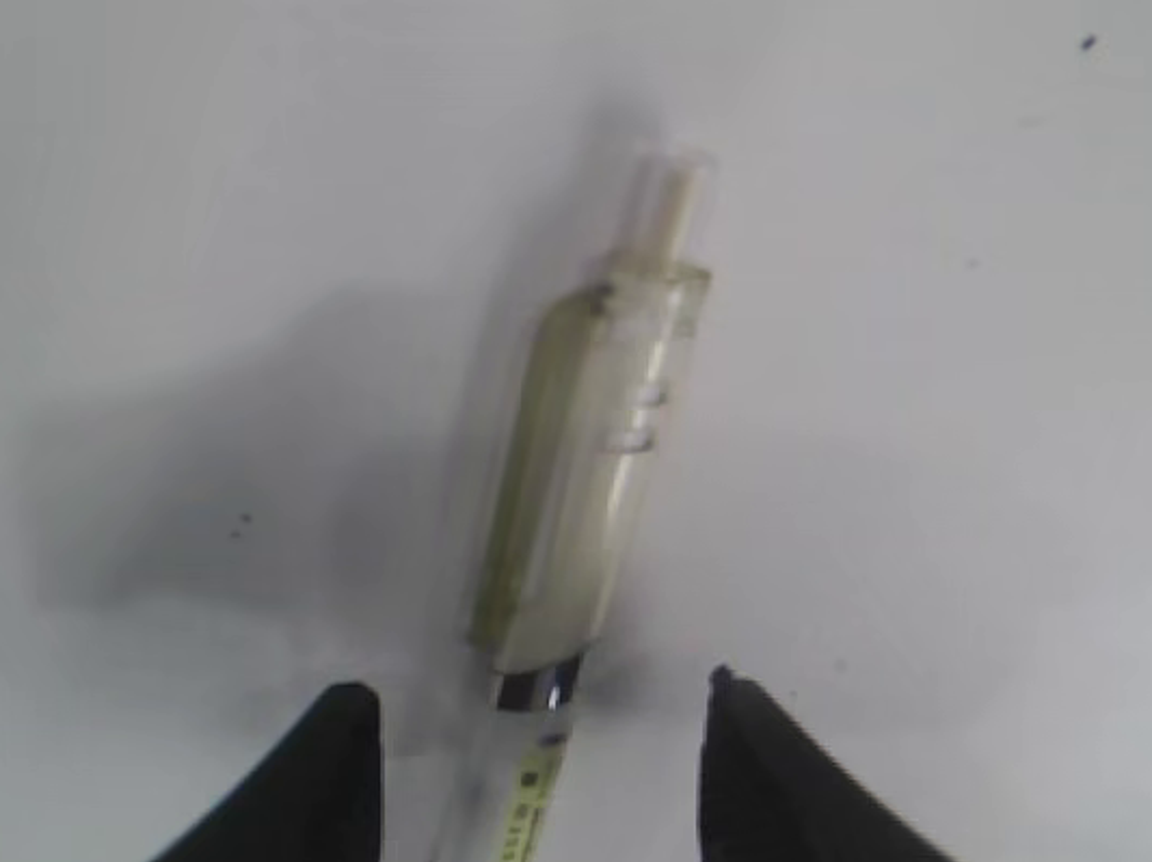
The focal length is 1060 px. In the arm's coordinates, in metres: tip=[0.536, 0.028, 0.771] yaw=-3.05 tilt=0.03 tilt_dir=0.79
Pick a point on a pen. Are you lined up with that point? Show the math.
Pen: pixel (556, 623)
Going straight down, the gripper lands at: (541, 754)
Gap right in the image ~ 0.001 m
Gap up in the image ~ 0.016 m
Image right, in the arm's axes = (cos(yaw), sin(yaw)) = (cos(-3.05), sin(-3.05)) = (-0.996, -0.091)
Image up, in the arm's axes = (-sin(yaw), cos(yaw)) = (0.091, -0.996)
Move = gap right * image right + gap up * image up = 0.001 * (-0.996, -0.091) + 0.016 * (0.091, -0.996) = (0.000, -0.016) m
Target = tip + move = (0.536, 0.028) + (0.000, -0.016) = (0.536, 0.012) m
Length of the move = sqrt(0.000**2 + (-0.016)**2) = 0.016 m
Lined up (within 0.02 m)? 0.016 < 0.02, so yes
